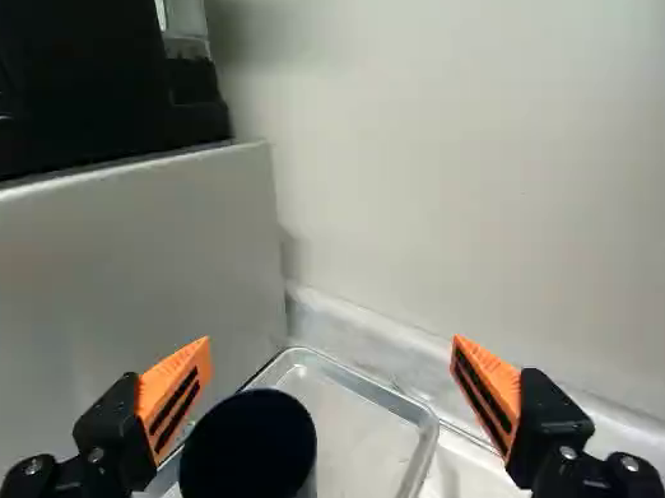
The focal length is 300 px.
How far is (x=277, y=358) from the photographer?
44.0cm

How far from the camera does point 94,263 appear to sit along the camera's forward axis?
210 millimetres

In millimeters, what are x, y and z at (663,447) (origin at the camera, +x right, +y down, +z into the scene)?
(317, 190, 268)

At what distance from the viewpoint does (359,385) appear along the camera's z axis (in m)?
0.412

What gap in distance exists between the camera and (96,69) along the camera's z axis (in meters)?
0.214

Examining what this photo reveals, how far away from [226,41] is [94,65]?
8.92 inches

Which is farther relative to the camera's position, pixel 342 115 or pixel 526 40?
pixel 342 115

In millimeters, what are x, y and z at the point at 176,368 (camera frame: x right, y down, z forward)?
(-74, 57, 138)

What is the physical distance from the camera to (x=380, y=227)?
376mm

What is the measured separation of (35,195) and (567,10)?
376 mm

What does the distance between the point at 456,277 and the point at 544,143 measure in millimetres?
151

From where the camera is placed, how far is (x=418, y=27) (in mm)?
285

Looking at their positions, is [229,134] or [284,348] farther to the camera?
[284,348]

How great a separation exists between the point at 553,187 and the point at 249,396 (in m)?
0.309

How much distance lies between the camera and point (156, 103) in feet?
0.829

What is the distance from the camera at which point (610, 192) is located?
251mm
